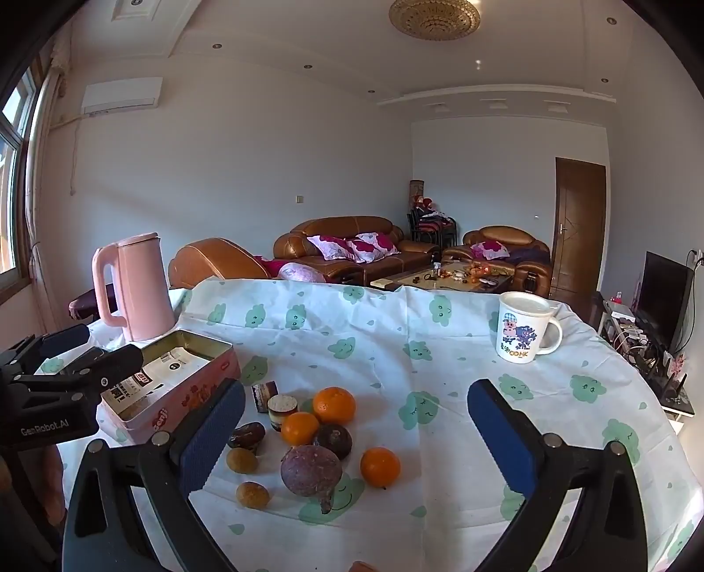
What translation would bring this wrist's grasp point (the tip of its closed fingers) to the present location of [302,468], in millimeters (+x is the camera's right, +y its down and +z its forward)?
(-42, 91, 48)

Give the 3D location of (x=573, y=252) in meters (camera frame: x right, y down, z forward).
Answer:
(3.365, -0.778, 3.123)

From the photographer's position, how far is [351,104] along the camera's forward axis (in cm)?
315.9

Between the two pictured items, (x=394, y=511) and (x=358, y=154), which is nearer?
(x=394, y=511)

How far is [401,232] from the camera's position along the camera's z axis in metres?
4.03

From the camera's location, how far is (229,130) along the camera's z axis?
6.944 feet

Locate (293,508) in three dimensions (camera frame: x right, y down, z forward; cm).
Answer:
(-5.2, 17.4, 17.5)

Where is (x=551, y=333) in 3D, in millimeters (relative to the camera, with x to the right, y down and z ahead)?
(331, 52, 366)

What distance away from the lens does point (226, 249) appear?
1451 millimetres

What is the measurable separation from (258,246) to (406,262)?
5.565ft

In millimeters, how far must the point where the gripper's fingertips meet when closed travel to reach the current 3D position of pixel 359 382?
239

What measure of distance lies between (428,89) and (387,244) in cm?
250.3

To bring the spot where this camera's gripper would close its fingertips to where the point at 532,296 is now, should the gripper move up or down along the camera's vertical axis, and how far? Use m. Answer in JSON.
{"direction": "up", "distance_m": 0.048}

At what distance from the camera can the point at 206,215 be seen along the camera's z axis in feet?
7.29

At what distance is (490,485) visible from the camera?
0.18 m

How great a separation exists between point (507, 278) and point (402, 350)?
2.25 meters

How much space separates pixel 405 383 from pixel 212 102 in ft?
9.84

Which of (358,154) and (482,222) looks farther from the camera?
(482,222)

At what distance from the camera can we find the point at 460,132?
373.6 cm

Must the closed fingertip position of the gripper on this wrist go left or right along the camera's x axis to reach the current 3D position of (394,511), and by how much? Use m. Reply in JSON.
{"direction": "right", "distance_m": 0.032}

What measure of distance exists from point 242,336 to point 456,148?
4.78 meters

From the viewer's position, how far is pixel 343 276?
243.7 centimetres

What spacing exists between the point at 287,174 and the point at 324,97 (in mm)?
1291

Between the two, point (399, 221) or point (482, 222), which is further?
point (399, 221)

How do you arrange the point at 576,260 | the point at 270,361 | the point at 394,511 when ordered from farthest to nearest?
the point at 576,260, the point at 270,361, the point at 394,511

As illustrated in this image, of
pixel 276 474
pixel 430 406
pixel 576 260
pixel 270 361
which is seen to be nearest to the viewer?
pixel 276 474

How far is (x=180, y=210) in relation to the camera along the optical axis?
2006 millimetres
